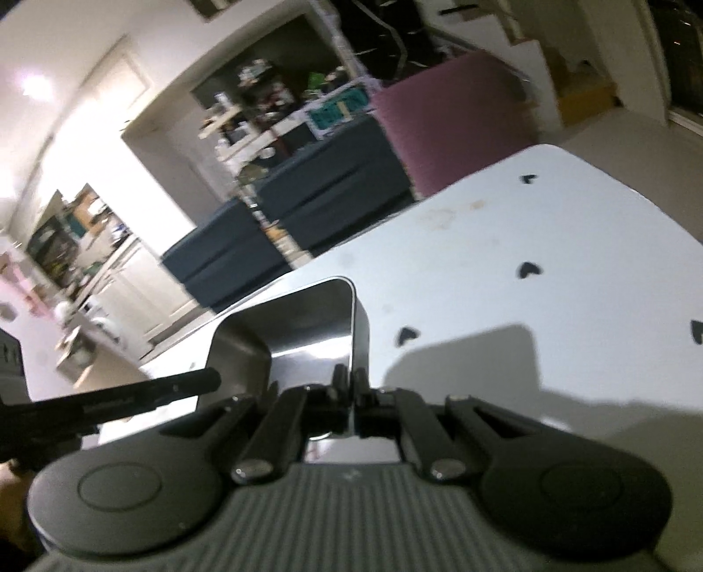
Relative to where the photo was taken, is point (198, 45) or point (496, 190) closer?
point (496, 190)

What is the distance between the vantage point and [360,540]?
39 mm

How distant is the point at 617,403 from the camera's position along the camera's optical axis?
0.17 m

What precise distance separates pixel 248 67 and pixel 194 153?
81.7cm

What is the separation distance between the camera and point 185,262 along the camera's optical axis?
0.95 meters

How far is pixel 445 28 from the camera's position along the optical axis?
4.192 ft

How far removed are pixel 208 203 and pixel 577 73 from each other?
3070 millimetres

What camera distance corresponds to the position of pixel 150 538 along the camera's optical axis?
32 mm

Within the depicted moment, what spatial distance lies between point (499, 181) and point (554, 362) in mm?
303

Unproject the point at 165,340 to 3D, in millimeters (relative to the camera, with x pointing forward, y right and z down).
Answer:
(2535, -1666, 356)

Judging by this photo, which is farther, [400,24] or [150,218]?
[150,218]

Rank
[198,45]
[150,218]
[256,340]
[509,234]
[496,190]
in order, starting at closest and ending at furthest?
[256,340] < [509,234] < [496,190] < [198,45] < [150,218]

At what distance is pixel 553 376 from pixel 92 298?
315.8 cm

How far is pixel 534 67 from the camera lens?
1420 mm

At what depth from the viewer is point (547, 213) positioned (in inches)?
13.17

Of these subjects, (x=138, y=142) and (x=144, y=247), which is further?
(x=144, y=247)

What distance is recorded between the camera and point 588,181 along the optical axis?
326 mm

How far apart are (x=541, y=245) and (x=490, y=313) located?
10.4 cm

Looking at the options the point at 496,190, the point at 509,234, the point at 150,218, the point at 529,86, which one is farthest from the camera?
the point at 150,218

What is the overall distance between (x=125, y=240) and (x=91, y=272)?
32.42 inches

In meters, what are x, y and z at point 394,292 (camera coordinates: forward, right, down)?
(0.391, 0.050, -0.010)

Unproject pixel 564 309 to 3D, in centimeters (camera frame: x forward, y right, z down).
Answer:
(25.2, 19.3, 0.8)

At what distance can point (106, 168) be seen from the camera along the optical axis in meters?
1.58
